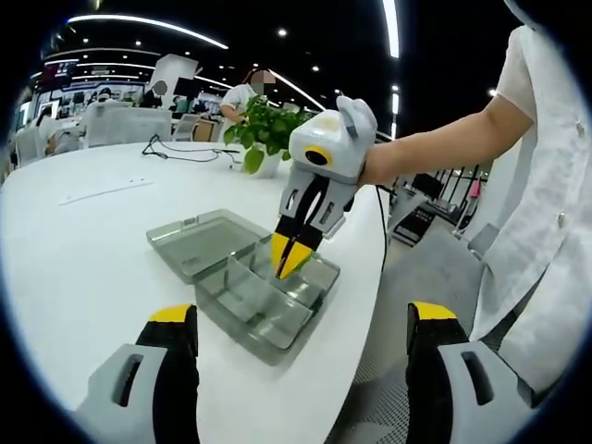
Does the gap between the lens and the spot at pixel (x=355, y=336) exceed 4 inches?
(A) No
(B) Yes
(B) Yes
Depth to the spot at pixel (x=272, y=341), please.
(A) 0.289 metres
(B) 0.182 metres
(B) 0.182 metres
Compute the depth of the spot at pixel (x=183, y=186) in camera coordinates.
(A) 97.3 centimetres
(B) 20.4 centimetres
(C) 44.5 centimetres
(C) 44.5 centimetres
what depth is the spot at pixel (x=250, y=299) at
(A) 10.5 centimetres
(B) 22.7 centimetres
(B) 22.7 centimetres
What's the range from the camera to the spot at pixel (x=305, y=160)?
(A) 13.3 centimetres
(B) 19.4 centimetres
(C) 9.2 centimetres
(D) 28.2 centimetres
(B) 19.4 centimetres
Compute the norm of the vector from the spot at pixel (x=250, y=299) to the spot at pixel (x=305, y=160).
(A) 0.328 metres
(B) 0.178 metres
(B) 0.178 metres
